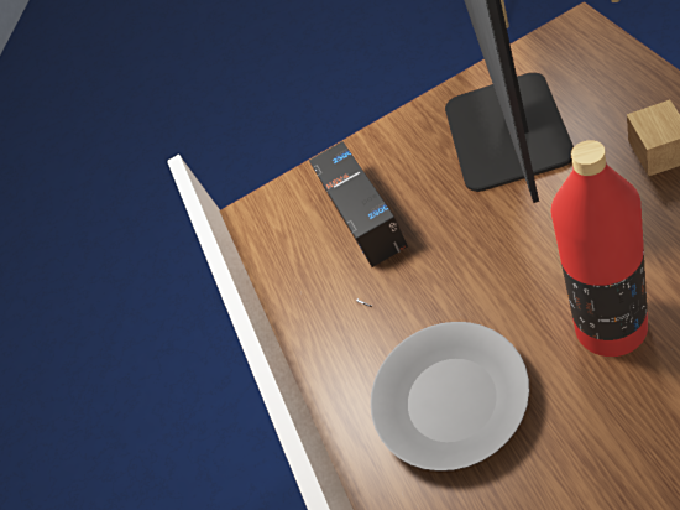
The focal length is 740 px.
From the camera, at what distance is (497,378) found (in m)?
0.907

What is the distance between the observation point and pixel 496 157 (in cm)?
112.2

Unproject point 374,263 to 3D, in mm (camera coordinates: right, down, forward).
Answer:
(50, 12, 1086)

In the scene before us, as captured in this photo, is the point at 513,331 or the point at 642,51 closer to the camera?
the point at 513,331

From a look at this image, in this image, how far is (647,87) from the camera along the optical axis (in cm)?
111.4

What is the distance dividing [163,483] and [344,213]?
3.916 ft

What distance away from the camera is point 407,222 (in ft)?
3.678

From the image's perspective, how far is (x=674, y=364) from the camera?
84.2 centimetres

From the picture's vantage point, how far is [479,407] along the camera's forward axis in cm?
89.5

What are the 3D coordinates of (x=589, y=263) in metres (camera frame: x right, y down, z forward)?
(0.253, 0.008, 0.737)

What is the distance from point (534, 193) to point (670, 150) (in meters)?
0.228

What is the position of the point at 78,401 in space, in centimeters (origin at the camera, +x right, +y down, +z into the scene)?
(-76.0, 42.8, 223.9)

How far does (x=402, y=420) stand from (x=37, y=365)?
5.871 feet

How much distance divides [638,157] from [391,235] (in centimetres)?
37.1

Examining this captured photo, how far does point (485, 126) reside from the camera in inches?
46.07

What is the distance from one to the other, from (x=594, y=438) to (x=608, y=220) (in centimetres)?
27.7

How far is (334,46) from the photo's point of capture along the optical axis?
287.3 cm

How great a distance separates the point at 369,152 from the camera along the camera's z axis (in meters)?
1.243

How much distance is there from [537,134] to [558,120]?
40 millimetres
